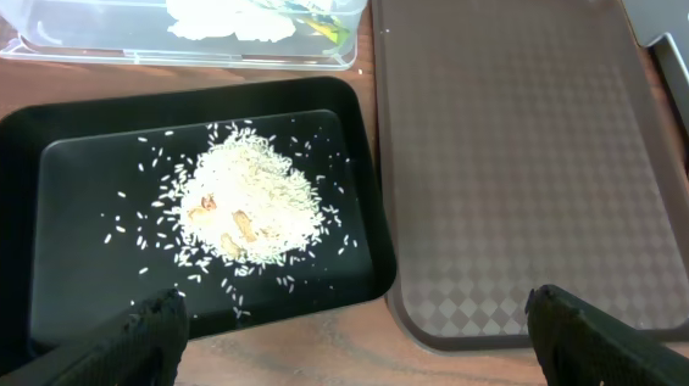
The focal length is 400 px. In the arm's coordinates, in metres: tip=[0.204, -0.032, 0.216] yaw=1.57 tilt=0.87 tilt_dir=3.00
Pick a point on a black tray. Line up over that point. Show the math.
Black tray: pixel (17, 216)
Where the gripper would land: (306, 325)
Gap right in the picture ≈ -0.214 m
Gap up in the picture ≈ 0.071 m
Picture right, in the arm's axes = (cos(yaw), sin(yaw)) = (cos(1.57), sin(1.57)) = (0.001, 1.000)
Picture up, in the arm's axes = (-sin(yaw), cos(yaw)) = (-1.000, 0.001)
Move = gap right × picture right + gap up × picture up = -0.214 × (0.001, 1.000) + 0.071 × (-1.000, 0.001) = (-0.071, -0.214) m
Target = tip + move = (0.204, -0.032) + (-0.071, -0.214) = (0.133, -0.246) m
Length of the move = √((-0.071)² + (-0.214)²) = 0.225 m
Already lined up (within 0.02 m)? 0.225 ≥ 0.02, so no
